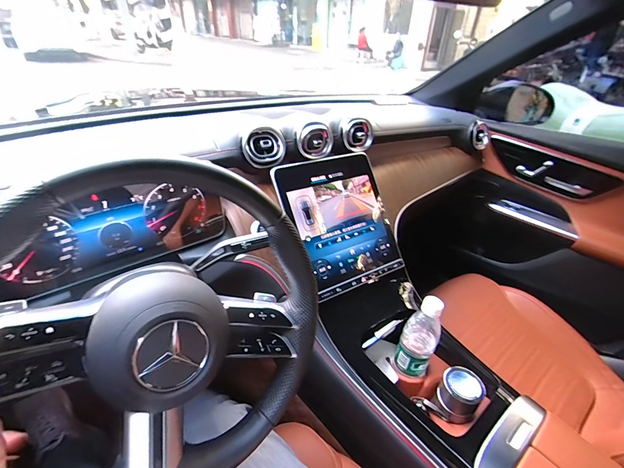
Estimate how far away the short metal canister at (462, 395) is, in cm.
55.3
